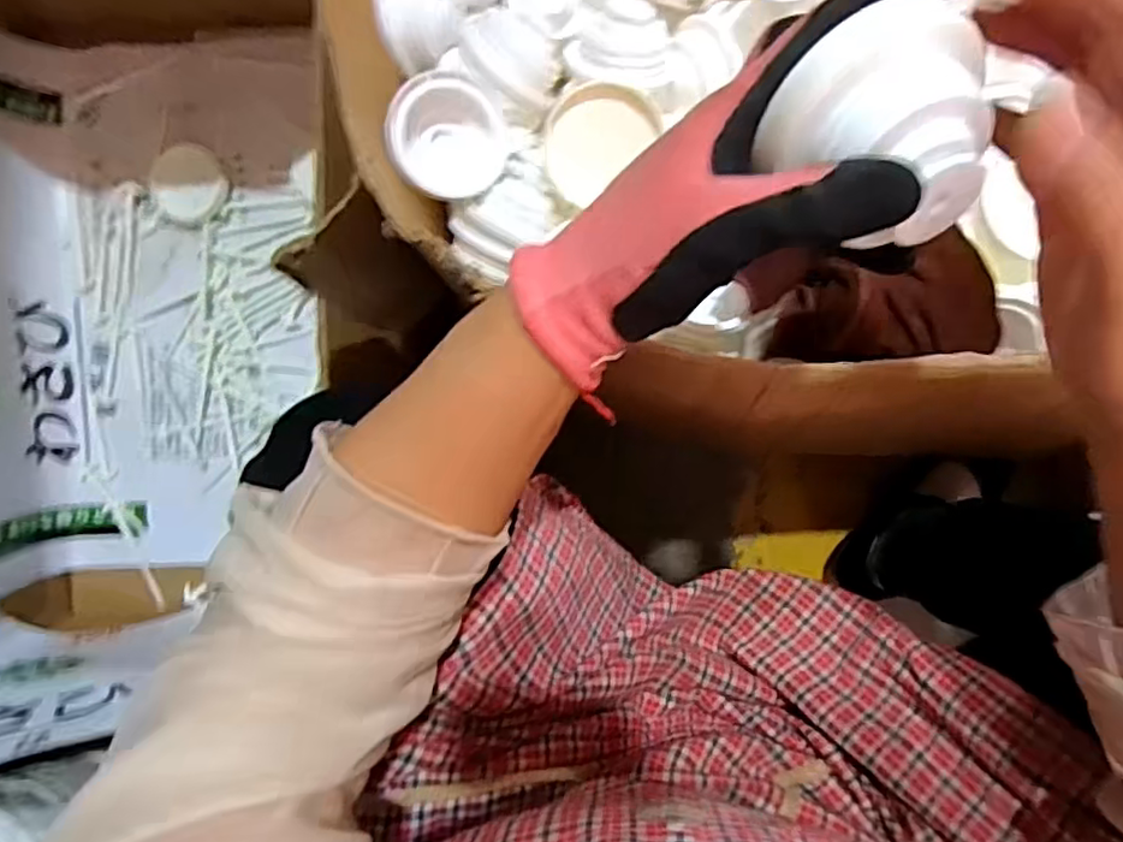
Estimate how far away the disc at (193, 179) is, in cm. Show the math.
Edges: (188, 143), (188, 226)
Real span: about 8.9 cm
Apparent span = 226 - 143 = 83 px
Focal length: about 730 px
Distance from the camera = focal length * real span / apparent span = 730 * 8.9 / 83 = 78.3 cm
